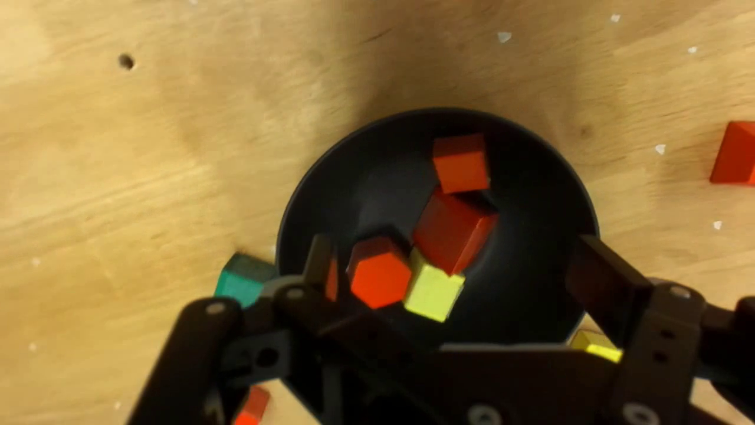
how far between the hexagonal red block at (380, 281) and the dark red block at (443, 230)
Report lengths in m. Answer: 0.050 m
To pick up the plain red block at (463, 173), how wide is it across? Report lengths in m. Answer: 0.030 m
